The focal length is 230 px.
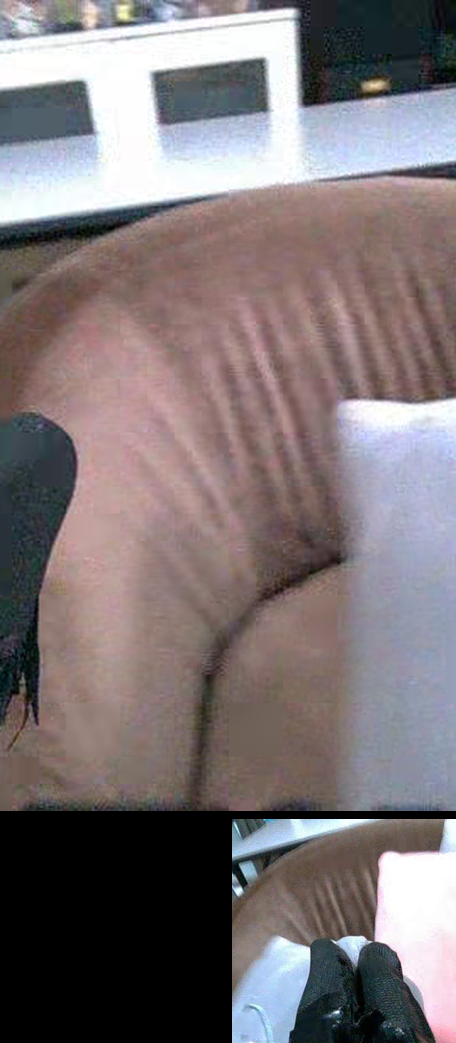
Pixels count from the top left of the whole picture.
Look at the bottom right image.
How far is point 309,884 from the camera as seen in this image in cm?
58.2

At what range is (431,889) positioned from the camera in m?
0.32

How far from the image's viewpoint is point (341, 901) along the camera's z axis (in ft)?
1.92

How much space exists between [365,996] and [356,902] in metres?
0.53

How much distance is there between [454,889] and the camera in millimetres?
301

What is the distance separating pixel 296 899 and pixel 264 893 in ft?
0.27

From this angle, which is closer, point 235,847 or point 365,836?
point 365,836

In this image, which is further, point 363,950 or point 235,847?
point 235,847

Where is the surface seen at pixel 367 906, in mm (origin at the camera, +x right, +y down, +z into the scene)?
(58, -61, 586)

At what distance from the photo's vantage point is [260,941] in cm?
52.3

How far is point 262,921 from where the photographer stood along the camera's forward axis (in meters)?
0.54

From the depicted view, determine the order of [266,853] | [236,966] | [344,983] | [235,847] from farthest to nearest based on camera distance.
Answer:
[235,847]
[266,853]
[236,966]
[344,983]

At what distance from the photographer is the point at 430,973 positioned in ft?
1.01

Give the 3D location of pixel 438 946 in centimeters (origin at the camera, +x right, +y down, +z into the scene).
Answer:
(12.2, 2.0, 30.5)

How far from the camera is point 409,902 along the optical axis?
1.105 ft

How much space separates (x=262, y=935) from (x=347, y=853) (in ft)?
0.96

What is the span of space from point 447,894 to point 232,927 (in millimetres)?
439

